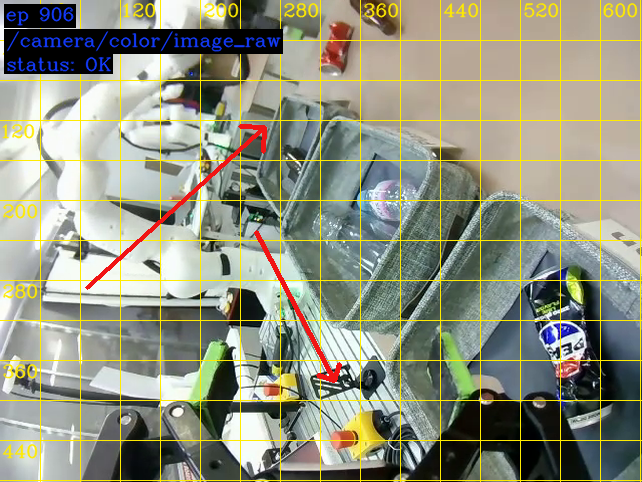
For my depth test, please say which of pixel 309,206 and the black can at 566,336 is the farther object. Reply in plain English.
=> Between pixel 309,206 and the black can at 566,336, the object deeper in the scene is pixel 309,206.
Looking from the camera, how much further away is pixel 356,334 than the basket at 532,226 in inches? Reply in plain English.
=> The difference in camera distance, pixel 356,334 minus the basket at 532,226, is 19.1 inches.
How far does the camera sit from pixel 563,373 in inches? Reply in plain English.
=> The distance between the lens and pixel 563,373 is 8.9 inches.
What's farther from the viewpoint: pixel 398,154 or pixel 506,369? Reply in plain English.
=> Ranking pixel 398,154 and pixel 506,369 by depth, the farther comes out as pixel 398,154.
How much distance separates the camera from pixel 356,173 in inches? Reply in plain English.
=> Pixel 356,173 appears at a camera distance of 23.8 inches.
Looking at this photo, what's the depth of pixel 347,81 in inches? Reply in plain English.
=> Seen from the camera, pixel 347,81 lies at a depth of 28.0 inches.
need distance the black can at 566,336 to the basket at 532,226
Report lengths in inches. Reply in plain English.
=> The segment joining the black can at 566,336 and the basket at 532,226 has a length of 4.6 inches.
